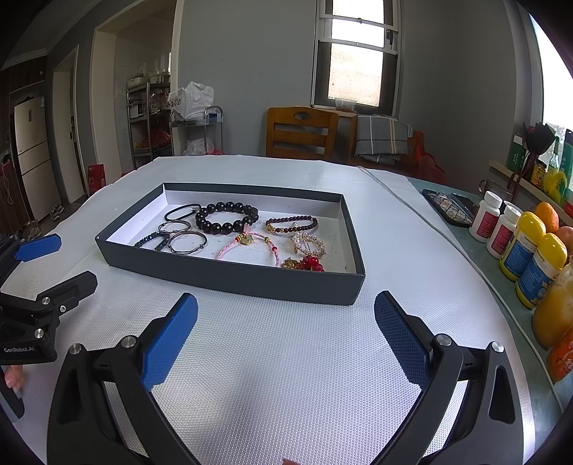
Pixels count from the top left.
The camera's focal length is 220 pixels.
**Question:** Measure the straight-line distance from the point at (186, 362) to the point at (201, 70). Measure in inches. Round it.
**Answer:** Straight line: 60 in.

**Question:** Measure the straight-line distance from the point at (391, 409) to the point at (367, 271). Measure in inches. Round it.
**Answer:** Straight line: 6 in.

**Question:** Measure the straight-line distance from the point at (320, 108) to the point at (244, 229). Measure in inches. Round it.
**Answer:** Straight line: 46 in.

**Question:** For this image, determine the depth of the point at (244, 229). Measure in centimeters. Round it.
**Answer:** Somewhere near 28 cm.

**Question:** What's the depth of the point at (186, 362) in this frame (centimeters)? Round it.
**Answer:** The camera is 14 cm from the point at (186, 362).

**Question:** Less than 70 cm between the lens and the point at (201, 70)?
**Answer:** no

